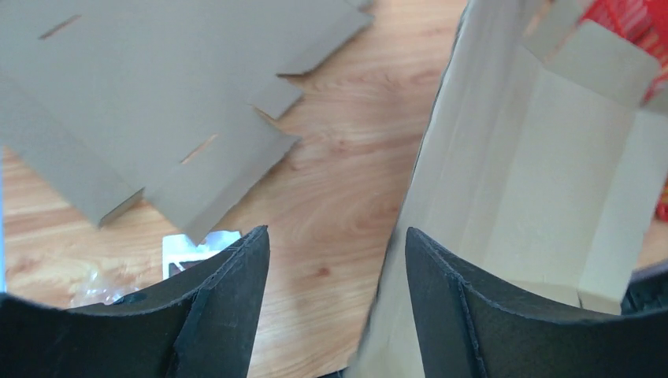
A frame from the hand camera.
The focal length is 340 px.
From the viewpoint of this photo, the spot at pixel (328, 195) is 0.454 metres away.
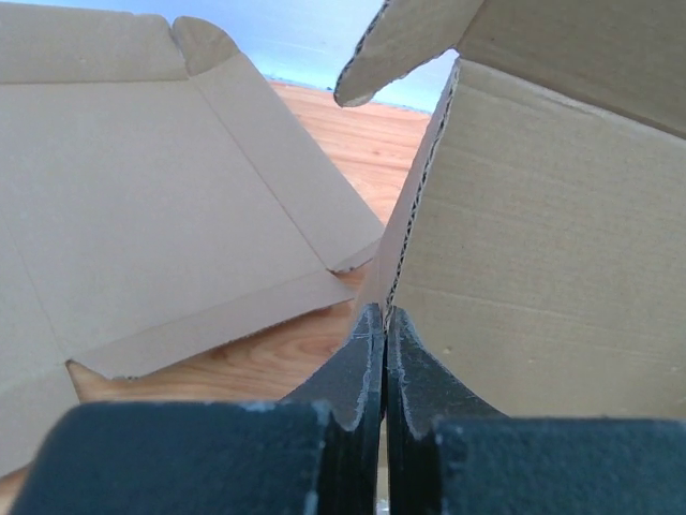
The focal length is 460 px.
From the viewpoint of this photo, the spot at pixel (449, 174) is 0.162 metres away.
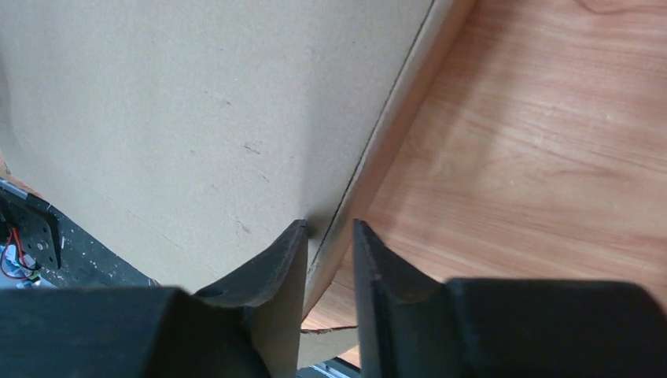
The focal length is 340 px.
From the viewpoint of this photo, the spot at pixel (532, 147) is 0.159 metres away.
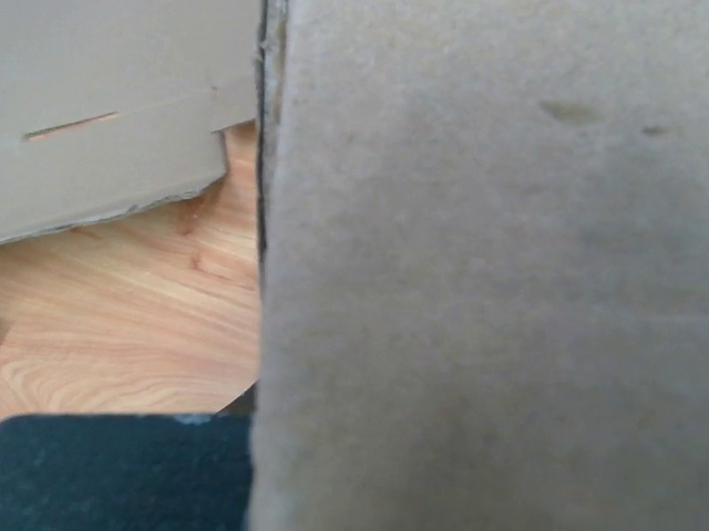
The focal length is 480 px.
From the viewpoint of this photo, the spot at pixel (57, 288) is 0.250 metres away.
